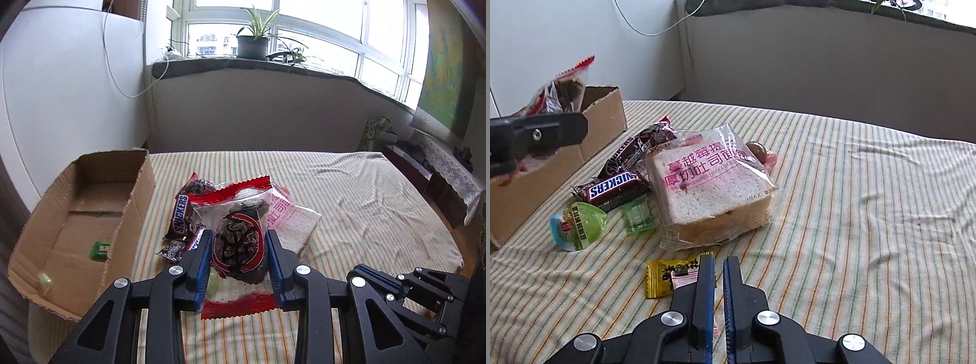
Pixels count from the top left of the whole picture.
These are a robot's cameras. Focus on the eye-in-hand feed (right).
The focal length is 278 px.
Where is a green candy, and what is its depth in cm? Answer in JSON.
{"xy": [639, 215], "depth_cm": 22.5}
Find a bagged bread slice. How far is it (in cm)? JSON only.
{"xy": [713, 188], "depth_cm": 20.3}
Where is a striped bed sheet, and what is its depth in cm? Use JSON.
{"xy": [893, 224], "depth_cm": 20.0}
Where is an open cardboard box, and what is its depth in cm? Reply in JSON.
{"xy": [533, 197], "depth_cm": 24.1}
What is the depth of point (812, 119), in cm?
34.9
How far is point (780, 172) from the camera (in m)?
0.266
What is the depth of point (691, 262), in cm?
18.1
